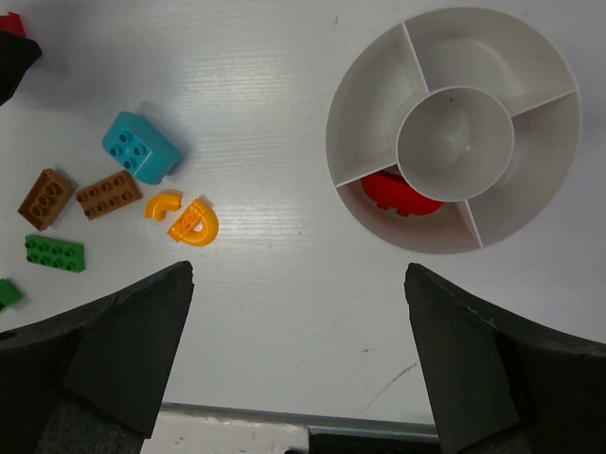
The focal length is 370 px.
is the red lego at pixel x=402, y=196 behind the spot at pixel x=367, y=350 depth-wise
No
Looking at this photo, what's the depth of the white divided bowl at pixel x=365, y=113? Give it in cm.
I'd say 29.3 centimeters.
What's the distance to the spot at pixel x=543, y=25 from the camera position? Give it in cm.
Approximately 27.6 centimeters.
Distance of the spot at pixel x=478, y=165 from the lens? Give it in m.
Maybe 0.233 meters.
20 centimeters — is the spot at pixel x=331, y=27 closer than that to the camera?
No
